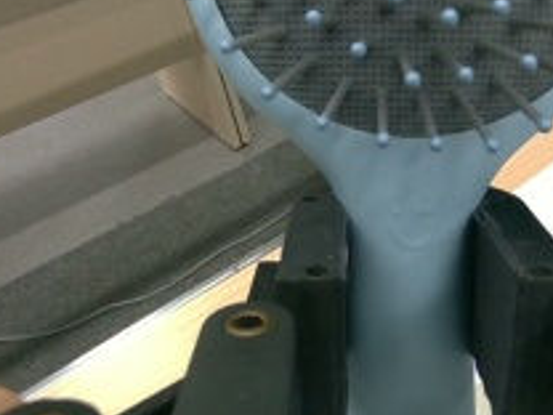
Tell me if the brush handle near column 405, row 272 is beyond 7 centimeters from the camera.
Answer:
Yes
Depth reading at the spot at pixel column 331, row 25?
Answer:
8.1 centimeters
